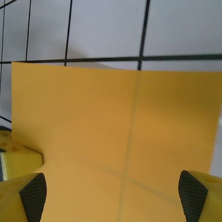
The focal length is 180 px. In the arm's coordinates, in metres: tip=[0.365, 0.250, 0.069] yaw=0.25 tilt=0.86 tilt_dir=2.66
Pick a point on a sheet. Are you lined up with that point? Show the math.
Sheet: pixel (117, 116)
Where the gripper would land if it went straight down: (161, 163)
Error right in the picture ≈ -0.037 m
Error up in the picture ≈ 0.035 m
Picture right, in the arm's axes = (cos(yaw), sin(yaw)) = (cos(0.25), sin(0.25)) = (0.969, 0.247)
Picture up, in the arm's axes = (-sin(yaw), cos(yaw)) = (-0.247, 0.969)
Move = error right · picture right + error up · picture up = -0.037 · (0.969, 0.247) + 0.035 · (-0.247, 0.969) = (-0.044, 0.025) m
Target = tip + move = (0.365, 0.250) + (-0.044, 0.025) = (0.321, 0.275) m
Distance to move = √((-0.044)² + 0.025²) = 0.051 m
Lined up (within 0.02 m)? 0.051 ≥ 0.02, so no
